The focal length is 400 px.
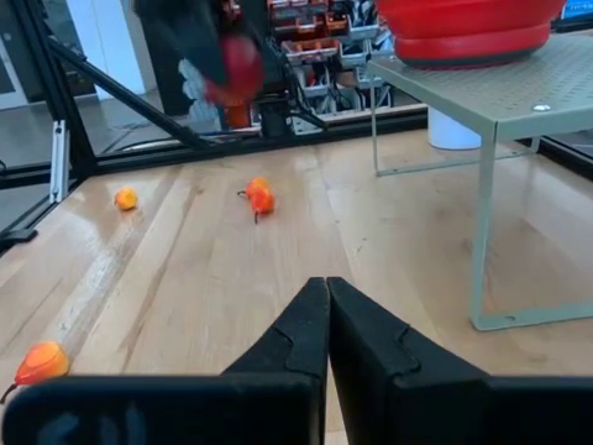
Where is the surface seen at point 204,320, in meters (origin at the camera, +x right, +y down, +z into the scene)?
(-0.080, 0.085, 0.340)

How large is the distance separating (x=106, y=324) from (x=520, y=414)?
376 millimetres

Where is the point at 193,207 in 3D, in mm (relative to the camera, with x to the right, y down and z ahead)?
(-146, -22, 557)

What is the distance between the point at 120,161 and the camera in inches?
29.08

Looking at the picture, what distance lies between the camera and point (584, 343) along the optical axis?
0.893 feet

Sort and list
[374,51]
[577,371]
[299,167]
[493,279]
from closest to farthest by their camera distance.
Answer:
1. [577,371]
2. [493,279]
3. [299,167]
4. [374,51]

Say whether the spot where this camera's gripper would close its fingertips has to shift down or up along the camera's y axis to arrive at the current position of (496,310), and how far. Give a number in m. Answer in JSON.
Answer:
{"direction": "down", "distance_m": 0.049}

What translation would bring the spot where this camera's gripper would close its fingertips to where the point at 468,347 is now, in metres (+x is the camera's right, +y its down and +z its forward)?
(0.114, 0.069, 0.171)

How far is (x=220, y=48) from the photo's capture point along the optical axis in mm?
283

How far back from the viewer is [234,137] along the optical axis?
2.529ft

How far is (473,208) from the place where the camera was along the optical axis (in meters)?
0.454

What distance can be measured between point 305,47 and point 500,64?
2178 millimetres

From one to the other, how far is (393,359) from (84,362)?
325 mm

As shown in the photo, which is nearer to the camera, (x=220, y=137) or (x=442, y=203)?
(x=442, y=203)

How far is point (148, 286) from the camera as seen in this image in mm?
397

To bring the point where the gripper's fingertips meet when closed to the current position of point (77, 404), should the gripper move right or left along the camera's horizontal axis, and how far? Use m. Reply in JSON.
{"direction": "left", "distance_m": 0.026}

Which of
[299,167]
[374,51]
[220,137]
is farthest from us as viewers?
[374,51]

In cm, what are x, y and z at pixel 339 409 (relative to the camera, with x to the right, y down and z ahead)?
(2.7, 11.8, 25.0)

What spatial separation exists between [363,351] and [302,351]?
1.2cm

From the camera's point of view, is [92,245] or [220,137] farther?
[220,137]

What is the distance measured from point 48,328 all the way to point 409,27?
0.437 metres

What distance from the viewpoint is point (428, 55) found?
376 millimetres

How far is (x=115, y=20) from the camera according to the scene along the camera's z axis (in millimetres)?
4472

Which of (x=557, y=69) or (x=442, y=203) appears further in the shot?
(x=442, y=203)

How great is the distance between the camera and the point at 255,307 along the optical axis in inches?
13.72

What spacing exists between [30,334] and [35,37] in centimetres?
50.2

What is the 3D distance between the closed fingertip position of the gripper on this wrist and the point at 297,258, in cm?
29.9
